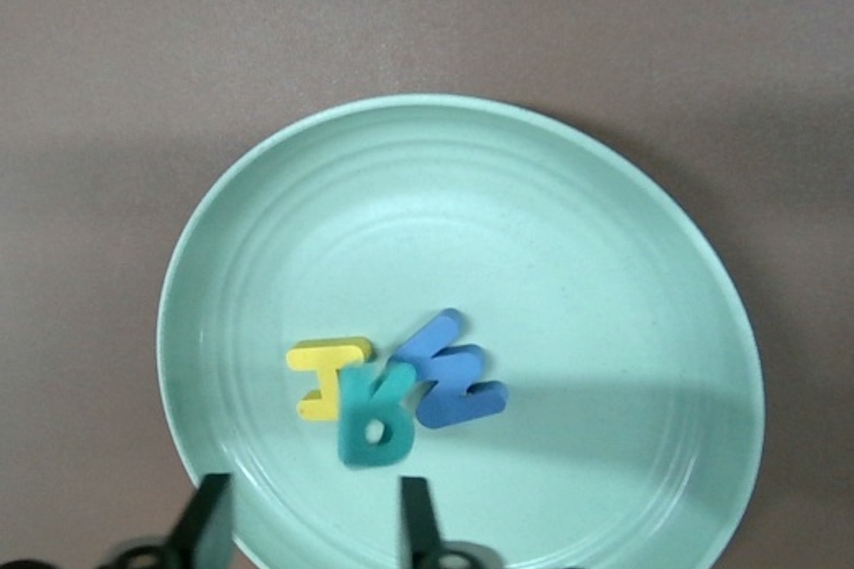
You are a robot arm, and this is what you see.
1. Should the gripper be moved down or up in the picture so that it moves away from the blue letter seen at 449,375?
down
2. Please indicate whether the robot's gripper is to the left or right of the teal letter seen at 377,424 in the image.
left
3. If the gripper were moved to the right, would it end up farther from the blue letter seen at 449,375? True or false?
false
4. After a forward step of 200 millimetres, would the gripper's fingertips sit beyond the teal letter seen at 377,424? True or false?
true
5. The yellow letter seen at 326,376 needs to end up where the blue letter seen at 449,375 is; how far left/right, up/down and forward/back should it go by the camera's axes? Report lengths in millimeters.
43 millimetres to the right; 3 millimetres up; 17 millimetres back
